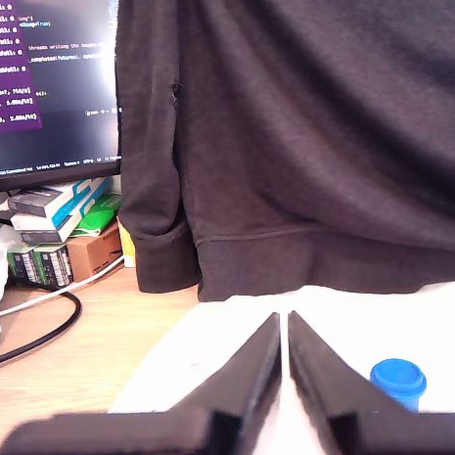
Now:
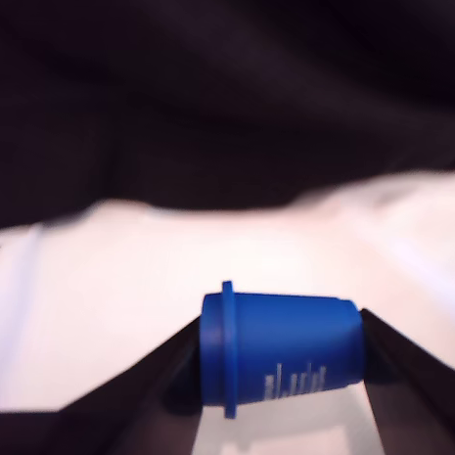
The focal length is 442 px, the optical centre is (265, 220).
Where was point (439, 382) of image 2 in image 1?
on the gripper
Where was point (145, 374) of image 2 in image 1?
on the gripper
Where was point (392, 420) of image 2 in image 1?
on the gripper
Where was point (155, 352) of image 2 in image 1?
on the gripper
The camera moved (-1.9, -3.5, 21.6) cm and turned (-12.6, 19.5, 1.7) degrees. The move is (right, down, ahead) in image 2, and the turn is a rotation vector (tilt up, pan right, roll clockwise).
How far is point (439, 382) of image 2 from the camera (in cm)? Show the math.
Same point in image 1: it moves with the camera, so can't triangulate
Estimated depth ≈ 8.8 cm
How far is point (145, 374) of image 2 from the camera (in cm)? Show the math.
Same point in image 1: it moves with the camera, so can't triangulate
Estimated depth ≈ 9.4 cm
